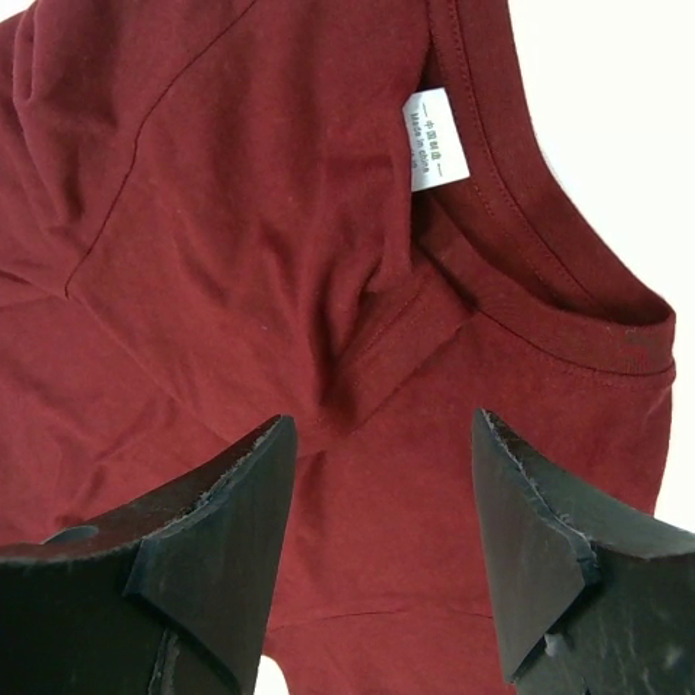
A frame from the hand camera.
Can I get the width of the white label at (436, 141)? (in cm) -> 1.6 cm
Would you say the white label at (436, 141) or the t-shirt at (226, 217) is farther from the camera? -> The t-shirt
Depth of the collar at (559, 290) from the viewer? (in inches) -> 7.9 in
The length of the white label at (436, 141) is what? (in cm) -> 3.1 cm
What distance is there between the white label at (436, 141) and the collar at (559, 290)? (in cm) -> 6.6 cm
